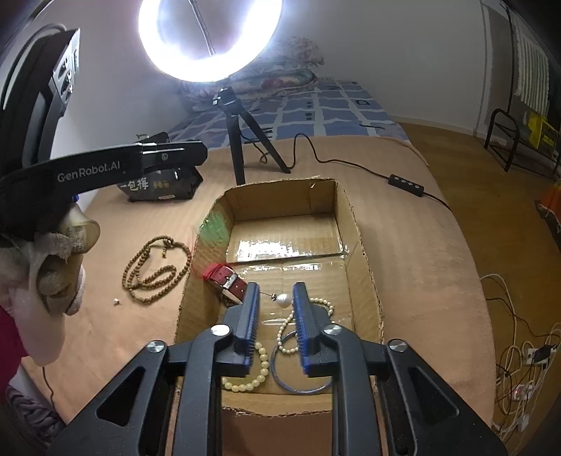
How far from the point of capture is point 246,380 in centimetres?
17.6

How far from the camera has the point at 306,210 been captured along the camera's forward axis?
308 millimetres

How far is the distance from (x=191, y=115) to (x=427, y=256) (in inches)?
48.77

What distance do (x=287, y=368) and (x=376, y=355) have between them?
0.475 feet

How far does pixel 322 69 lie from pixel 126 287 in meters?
1.539

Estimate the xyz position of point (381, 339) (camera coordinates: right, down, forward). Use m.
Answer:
(0.080, 0.080, 0.135)

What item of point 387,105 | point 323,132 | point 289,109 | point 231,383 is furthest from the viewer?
point 387,105

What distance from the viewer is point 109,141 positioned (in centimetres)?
58.0

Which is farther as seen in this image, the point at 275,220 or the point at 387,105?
the point at 387,105

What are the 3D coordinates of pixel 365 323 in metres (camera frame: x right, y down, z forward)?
(0.080, 0.081, 0.169)

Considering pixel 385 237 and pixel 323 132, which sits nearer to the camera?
pixel 385 237

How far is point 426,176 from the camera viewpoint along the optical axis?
349 mm

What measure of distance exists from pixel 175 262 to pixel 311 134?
46.5 cm

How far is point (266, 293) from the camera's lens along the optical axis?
24.2cm

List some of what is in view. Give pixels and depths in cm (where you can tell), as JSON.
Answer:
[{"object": "pearl", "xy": [284, 299]}, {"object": "cardboard box", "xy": [358, 225]}, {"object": "green pendant", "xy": [214, 225], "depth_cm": 27.2}, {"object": "brown beads", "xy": [154, 270], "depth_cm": 29.9}, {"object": "bangle", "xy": [302, 386]}]

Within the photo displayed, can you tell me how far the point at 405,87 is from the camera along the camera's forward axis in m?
1.069

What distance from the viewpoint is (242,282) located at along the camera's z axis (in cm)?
20.5

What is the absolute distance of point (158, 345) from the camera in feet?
0.201
